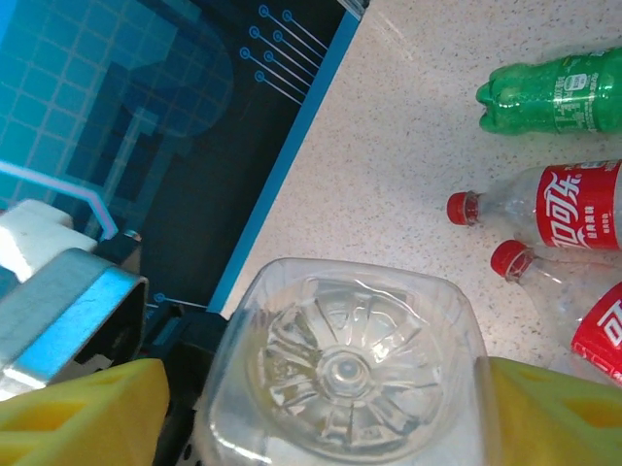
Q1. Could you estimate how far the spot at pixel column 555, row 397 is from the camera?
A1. Looks like 2.7 inches.

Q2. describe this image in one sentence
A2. A wrist or gripper camera view of a speckled pale surface with plastic bottles on the right, a clear plastic container or bottle base between yellow gripper fingers at the bottom, and a dark panel with blue circuit-like graphics on the left.

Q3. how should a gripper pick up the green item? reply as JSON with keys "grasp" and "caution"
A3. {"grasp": "close the fingers across the sides of the body, perpendicular to its long axis", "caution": "use light force, the thin plastic can dent and it may roll"}

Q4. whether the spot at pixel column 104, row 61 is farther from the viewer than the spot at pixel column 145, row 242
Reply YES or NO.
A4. NO

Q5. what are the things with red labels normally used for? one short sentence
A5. They are normally used to hold a soft drink.

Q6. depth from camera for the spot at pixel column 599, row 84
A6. 10.4 inches or so.

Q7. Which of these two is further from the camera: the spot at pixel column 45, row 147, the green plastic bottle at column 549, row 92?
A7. The farther one is the spot at pixel column 45, row 147.

